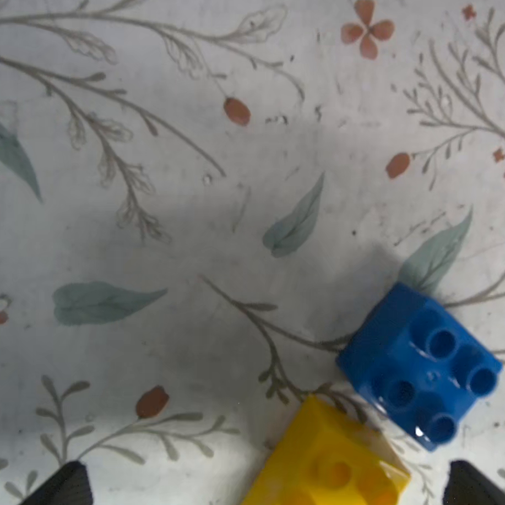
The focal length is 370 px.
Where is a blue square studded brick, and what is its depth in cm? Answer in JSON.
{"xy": [413, 362], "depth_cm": 10.1}
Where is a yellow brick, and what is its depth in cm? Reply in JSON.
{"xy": [332, 479], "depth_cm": 10.5}
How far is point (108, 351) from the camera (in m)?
0.11
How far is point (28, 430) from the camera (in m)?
0.11
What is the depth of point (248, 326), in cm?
11.3
